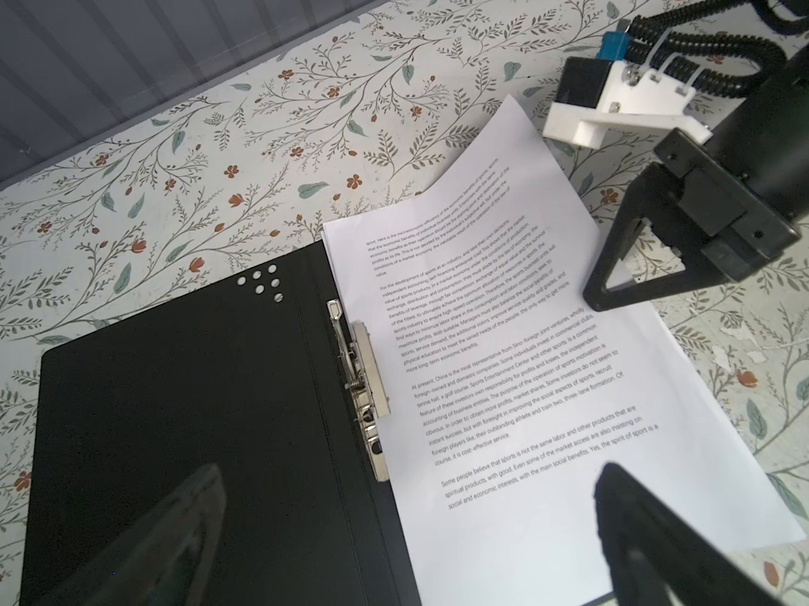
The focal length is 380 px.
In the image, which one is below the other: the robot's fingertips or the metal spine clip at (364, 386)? The robot's fingertips
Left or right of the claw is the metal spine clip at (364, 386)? Left
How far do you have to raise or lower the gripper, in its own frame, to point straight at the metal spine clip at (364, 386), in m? 0.117 m down
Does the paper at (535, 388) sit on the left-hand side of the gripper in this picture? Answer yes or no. No
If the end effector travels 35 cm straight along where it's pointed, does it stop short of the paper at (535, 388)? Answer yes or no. No
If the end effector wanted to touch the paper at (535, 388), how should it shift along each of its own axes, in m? 0.097 m right; 0.110 m down; 0.150 m forward
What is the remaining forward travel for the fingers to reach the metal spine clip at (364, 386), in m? 0.162 m
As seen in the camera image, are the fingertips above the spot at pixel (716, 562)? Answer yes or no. Yes
